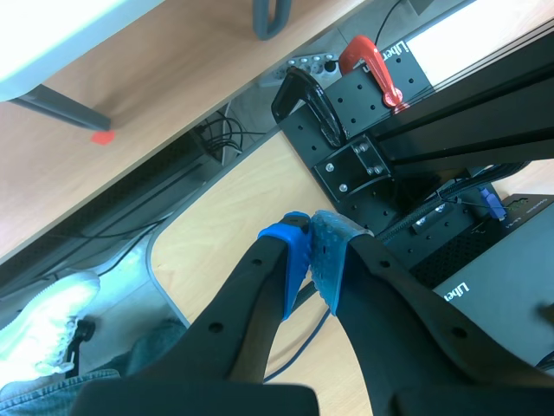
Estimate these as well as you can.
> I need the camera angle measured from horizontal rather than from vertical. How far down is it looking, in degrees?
88
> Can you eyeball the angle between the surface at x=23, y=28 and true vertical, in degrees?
83
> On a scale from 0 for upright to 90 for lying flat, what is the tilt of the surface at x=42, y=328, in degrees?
78
